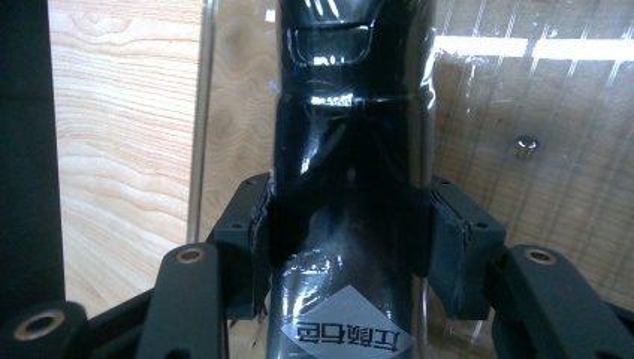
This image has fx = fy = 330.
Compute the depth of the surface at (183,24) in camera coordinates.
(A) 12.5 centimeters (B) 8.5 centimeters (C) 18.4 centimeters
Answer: C
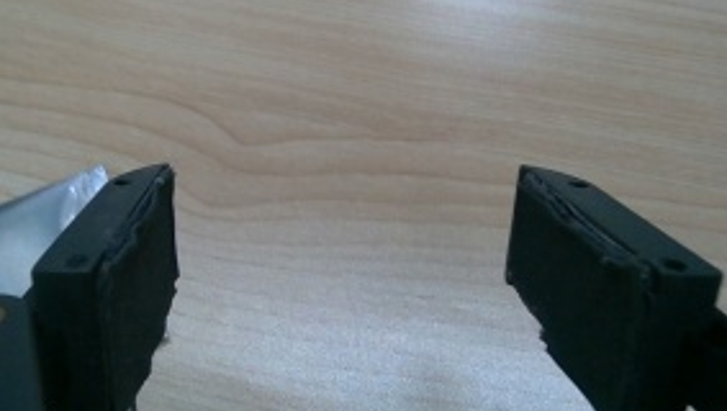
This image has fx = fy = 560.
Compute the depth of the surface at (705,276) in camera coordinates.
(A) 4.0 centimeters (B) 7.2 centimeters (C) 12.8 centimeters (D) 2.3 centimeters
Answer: B
